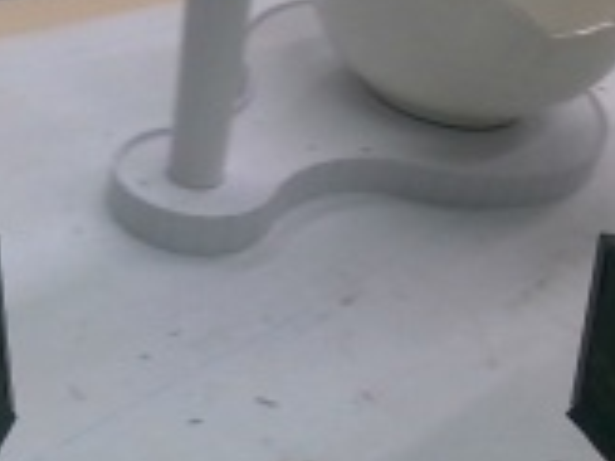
1. Distance of the spot at pixel (315, 341) from the lens?
A: 51 cm
B: 25 cm
B
2. Depth estimate for the spot at pixel (118, 126), please.
A: 32 cm
B: 8 cm
C: 16 cm
D: 65 cm
A
3. Give me the range from the camera to the spot at pixel (356, 447).
A: 31 cm
B: 22 cm
B
4. Depth of the spot at pixel (613, 447) from the viewer?
A: 10 cm
B: 7 cm
C: 15 cm
D: 21 cm
A
5. Which is the closer of the two, the spot at pixel (103, 255) or the spot at pixel (299, 432)?
A: the spot at pixel (299, 432)
B: the spot at pixel (103, 255)
A
